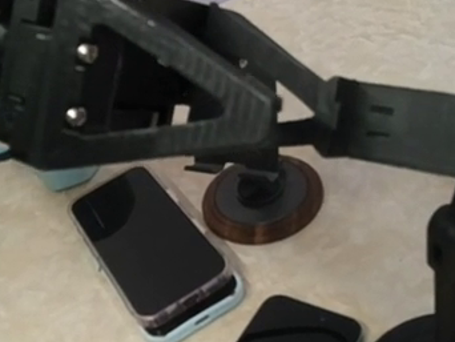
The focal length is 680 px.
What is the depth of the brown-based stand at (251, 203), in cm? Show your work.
Physical span ≈ 9.1 cm
Edge pixels: (202, 212), (322, 192)
Apparent span = √((322 - 202)² + (212 - 192)²) = 122 px
Distance from the camera = focal length × physical span / apparent span = 680 × 9.1 / 122 = 50.7 cm
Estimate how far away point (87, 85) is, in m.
0.216
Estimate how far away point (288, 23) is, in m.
0.724
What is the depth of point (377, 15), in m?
0.687
